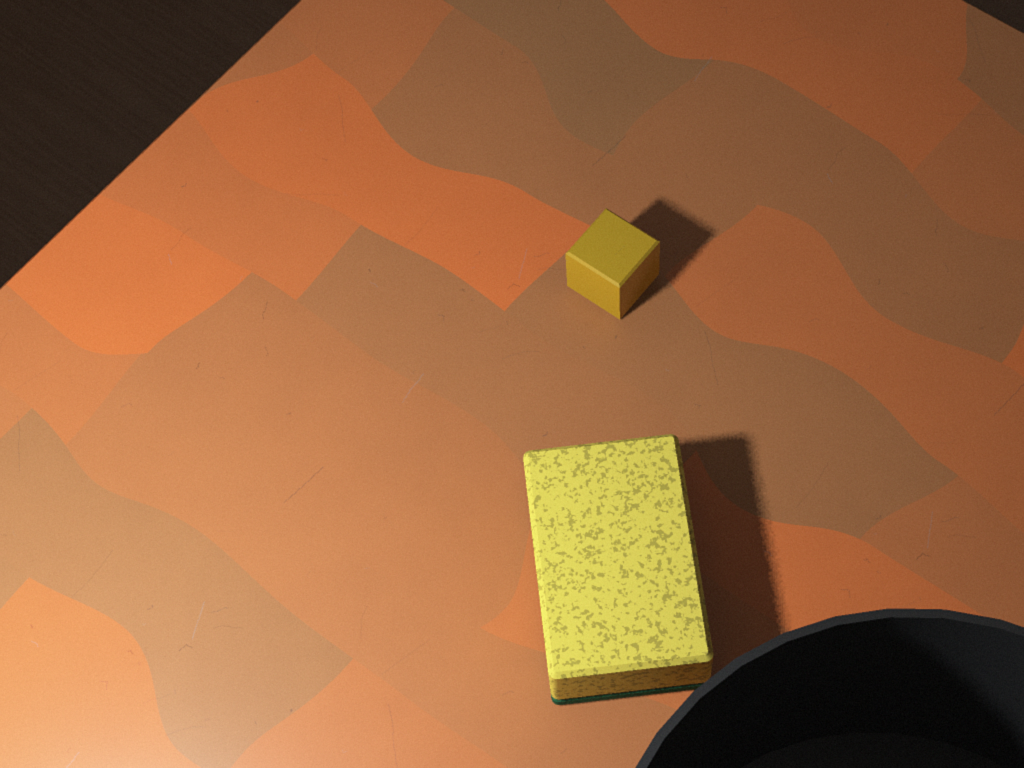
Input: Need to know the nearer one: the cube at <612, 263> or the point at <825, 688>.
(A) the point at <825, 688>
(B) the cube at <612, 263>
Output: (A) the point at <825, 688>
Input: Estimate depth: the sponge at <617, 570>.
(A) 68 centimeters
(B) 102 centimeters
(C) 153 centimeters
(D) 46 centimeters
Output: (A) 68 centimeters
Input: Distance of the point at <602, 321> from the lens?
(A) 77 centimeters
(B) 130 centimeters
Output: (A) 77 centimeters
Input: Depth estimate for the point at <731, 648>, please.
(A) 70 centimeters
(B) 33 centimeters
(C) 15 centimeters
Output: (A) 70 centimeters
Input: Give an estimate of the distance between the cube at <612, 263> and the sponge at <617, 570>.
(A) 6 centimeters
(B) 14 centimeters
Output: (B) 14 centimeters
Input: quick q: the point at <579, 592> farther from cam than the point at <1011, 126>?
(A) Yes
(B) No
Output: (B) No
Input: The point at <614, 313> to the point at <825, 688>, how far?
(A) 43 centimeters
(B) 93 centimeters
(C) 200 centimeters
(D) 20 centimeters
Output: (D) 20 centimeters
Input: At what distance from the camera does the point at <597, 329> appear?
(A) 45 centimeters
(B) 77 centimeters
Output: (B) 77 centimeters
